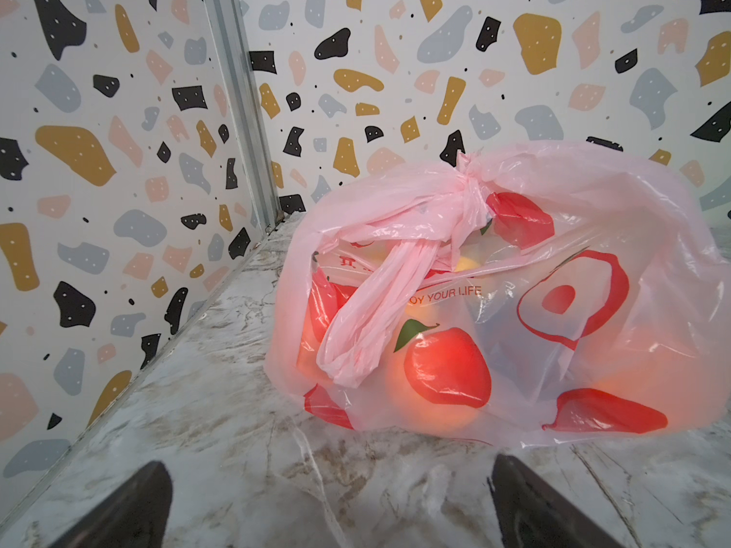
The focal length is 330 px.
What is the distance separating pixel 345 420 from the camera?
0.215 m

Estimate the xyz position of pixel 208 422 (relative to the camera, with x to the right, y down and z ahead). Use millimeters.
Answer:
(-119, 105, 229)

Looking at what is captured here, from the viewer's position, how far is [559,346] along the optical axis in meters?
0.193

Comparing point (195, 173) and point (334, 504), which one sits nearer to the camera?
point (334, 504)

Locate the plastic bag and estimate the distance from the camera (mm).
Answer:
(604, 316), 196 mm

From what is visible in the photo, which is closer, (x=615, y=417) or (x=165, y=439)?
(x=615, y=417)

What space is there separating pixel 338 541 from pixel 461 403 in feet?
0.325

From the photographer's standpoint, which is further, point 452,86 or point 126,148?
point 452,86

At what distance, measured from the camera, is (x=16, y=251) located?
22.7 cm

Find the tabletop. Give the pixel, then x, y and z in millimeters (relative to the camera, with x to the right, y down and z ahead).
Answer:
(226,468), at (-93, 121, 202)

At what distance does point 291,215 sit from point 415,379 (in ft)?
1.264

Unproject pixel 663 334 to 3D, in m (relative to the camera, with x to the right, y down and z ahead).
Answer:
(0.152, 0.030, 0.183)

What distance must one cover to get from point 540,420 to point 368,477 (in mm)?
111

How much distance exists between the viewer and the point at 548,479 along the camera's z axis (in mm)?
198

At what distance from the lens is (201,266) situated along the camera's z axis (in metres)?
0.421

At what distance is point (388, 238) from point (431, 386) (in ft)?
0.294

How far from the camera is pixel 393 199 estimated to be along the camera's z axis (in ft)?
0.721

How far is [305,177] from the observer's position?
52.6 cm

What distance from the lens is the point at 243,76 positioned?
44.0cm
